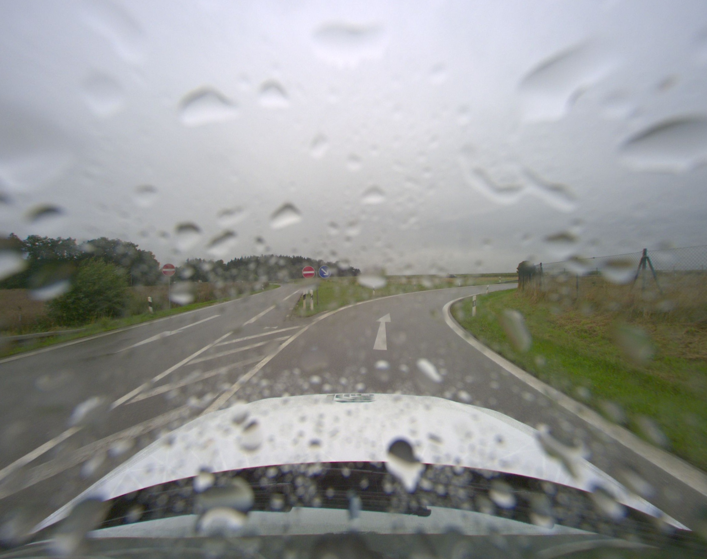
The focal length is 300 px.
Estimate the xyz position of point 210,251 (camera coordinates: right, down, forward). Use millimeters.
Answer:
(-8908, -1704, 18173)

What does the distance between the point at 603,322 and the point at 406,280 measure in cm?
3767

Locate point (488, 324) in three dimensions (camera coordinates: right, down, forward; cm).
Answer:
(440, 144, 983)

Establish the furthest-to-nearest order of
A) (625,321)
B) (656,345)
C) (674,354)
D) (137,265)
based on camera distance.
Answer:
(137,265)
(625,321)
(656,345)
(674,354)

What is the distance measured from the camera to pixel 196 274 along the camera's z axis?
17967 millimetres

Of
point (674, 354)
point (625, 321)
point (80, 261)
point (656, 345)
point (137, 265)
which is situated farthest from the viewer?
point (137, 265)

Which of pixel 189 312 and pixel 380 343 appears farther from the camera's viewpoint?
pixel 189 312

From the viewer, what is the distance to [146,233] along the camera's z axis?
54.8 ft

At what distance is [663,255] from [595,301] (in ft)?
9.22

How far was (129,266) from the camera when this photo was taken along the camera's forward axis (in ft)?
53.6

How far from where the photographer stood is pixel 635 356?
6.07 m

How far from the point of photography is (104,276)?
13.9 m

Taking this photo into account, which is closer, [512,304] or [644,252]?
[644,252]

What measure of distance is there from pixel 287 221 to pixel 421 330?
35.6 ft

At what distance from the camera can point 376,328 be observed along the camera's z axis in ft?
30.9

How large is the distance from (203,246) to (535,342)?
17772 millimetres

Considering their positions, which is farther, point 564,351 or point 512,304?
point 512,304

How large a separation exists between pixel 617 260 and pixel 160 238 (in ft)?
68.5

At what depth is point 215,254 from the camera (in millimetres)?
18354

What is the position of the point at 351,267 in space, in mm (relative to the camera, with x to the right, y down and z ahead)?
(-175, -689, 17633)

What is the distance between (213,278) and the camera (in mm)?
18324

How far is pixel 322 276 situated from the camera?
697 inches

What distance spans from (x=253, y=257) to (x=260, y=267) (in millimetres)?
681
